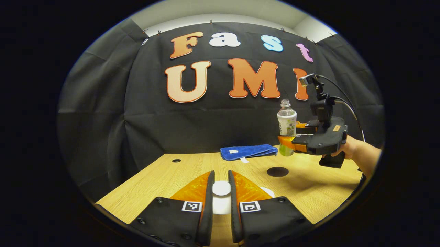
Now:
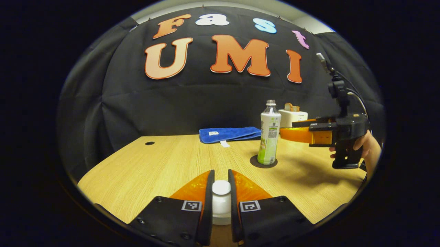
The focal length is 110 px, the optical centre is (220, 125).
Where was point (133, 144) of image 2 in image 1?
[160, 161]
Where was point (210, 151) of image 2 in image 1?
[232, 167]
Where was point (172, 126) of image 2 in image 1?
[196, 145]
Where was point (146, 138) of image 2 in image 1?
[171, 155]
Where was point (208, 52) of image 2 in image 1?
[225, 76]
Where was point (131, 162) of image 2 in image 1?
[164, 178]
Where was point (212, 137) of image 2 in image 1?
[233, 154]
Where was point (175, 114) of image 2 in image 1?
[199, 135]
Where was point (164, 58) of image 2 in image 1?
[185, 81]
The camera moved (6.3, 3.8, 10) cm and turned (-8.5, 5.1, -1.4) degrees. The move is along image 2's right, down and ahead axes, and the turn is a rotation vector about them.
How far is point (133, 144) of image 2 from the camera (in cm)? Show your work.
Match in image 1: (160, 161)
Lens distortion: too large to triangulate
Depth by eye ≈ 49.0 cm
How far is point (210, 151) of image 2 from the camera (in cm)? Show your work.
Match in image 1: (232, 167)
Lens distortion: too large to triangulate
Depth by eye ≈ 47.9 cm
